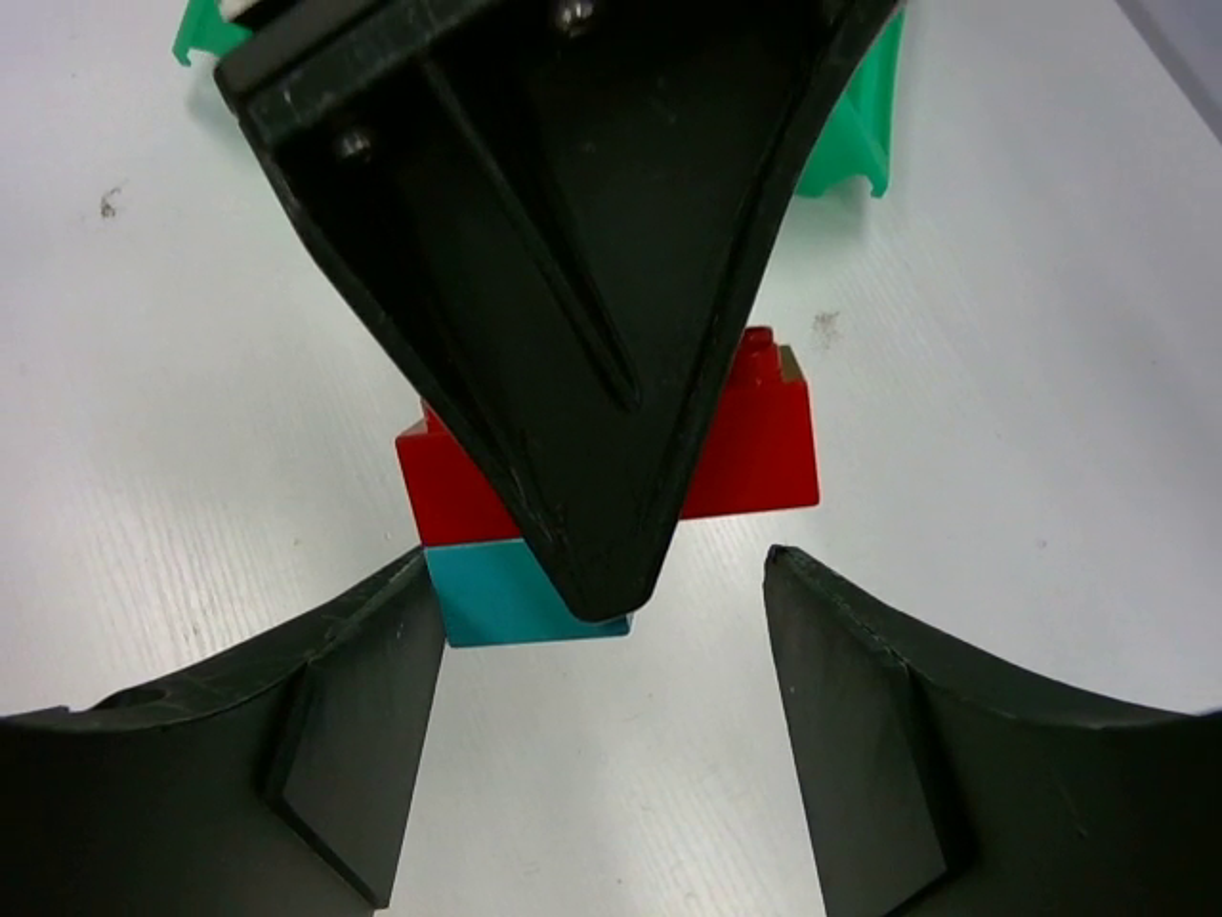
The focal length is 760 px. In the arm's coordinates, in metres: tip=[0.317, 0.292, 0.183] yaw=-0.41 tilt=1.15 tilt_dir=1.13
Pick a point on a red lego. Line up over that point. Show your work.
Red lego: pixel (757, 459)
Spot straight below the gripper: (604, 560)
Offset right in the image ≈ 0.020 m
Offset up in the image ≈ 0.009 m
Image right, in the arm's axes = (cos(yaw), sin(yaw)) = (cos(-0.41), sin(-0.41)) = (0.917, -0.399)
Image up, in the arm's axes = (-sin(yaw), cos(yaw)) = (0.399, 0.917)
Move = offset right × image right + offset up × image up = 0.020 × (0.917, -0.399) + 0.009 × (0.399, 0.917) = (0.022, 0.000) m
Target = tip + move = (0.317, 0.292) + (0.022, 0.000) = (0.339, 0.292) m
Distance to move = √(0.022² + 0.000²) = 0.022 m
Already lined up (within 0.02 m)? 0.022 ≥ 0.02, so no
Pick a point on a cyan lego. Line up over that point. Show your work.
Cyan lego: pixel (499, 597)
Spot straight below the gripper: (604, 560)
Offset right in the image ≈ -0.019 m
Offset up in the image ≈ -0.009 m
Image right, in the arm's axes = (cos(yaw), sin(yaw)) = (cos(-0.41), sin(-0.41)) = (0.917, -0.399)
Image up, in the arm's axes = (-sin(yaw), cos(yaw)) = (0.399, 0.917)
Move = offset right × image right + offset up × image up = -0.019 × (0.917, -0.399) + (-0.009) × (0.399, 0.917) = (-0.021, -0.001) m
Target = tip + move = (0.317, 0.292) + (-0.021, -0.001) = (0.296, 0.291) m
Distance to move = √((-0.021)² + (-0.001)²) = 0.021 m
Already lined up (within 0.02 m)? 0.021 ≥ 0.02, so no
